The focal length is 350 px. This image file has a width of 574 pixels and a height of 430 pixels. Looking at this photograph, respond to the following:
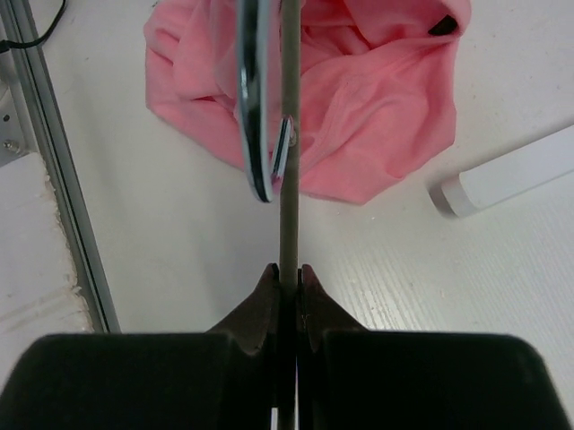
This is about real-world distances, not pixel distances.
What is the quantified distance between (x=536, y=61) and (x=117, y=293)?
0.380 metres

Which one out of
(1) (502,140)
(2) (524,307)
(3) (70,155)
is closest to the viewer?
(2) (524,307)

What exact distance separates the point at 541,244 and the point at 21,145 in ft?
1.398

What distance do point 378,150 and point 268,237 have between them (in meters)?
0.105

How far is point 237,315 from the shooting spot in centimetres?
9.1

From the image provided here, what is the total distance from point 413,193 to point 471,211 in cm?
4.3

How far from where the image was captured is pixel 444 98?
0.257 m

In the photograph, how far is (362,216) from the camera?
27.0cm

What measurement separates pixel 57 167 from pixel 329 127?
237mm

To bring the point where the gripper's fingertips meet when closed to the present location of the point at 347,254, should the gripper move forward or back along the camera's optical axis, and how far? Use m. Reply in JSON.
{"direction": "forward", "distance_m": 0.118}

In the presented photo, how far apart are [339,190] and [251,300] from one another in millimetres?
174

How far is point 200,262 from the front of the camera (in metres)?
0.278

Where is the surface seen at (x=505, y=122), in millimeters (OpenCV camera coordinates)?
(168, -73, 269)

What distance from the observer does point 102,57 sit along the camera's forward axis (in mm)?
322

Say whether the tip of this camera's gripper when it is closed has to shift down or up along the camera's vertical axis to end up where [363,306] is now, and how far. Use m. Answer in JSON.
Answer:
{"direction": "down", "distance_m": 0.042}

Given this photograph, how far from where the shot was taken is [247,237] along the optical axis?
0.910 feet

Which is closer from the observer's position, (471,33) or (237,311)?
(237,311)

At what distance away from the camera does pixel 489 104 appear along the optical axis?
0.896 feet

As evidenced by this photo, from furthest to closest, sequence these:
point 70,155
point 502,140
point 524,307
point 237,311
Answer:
point 70,155 → point 502,140 → point 524,307 → point 237,311

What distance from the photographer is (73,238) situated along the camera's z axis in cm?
29.2

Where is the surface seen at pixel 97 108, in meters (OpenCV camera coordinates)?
(-0.170, -0.097, 0.313)

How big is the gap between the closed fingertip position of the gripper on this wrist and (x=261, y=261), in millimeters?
126

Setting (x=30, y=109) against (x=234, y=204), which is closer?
(x=234, y=204)

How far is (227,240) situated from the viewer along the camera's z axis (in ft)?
0.915

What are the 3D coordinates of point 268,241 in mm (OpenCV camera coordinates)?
(-15, 19, 275)

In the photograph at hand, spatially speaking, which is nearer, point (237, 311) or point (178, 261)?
point (237, 311)

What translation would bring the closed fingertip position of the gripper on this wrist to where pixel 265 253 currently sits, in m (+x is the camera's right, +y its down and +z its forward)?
(-0.016, 0.004, 0.125)
